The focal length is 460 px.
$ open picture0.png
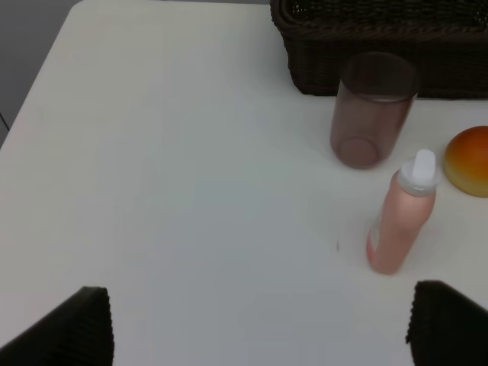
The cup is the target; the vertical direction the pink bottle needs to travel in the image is up.
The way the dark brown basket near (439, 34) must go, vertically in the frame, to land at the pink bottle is down.
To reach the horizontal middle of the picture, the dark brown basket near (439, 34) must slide left.
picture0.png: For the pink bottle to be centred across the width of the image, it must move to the left.
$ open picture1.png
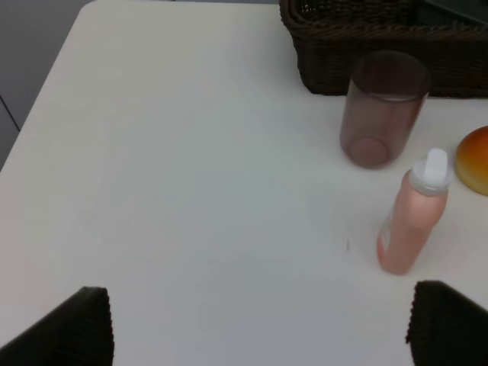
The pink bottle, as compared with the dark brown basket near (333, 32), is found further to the right in the image.
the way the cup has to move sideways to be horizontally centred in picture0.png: left.
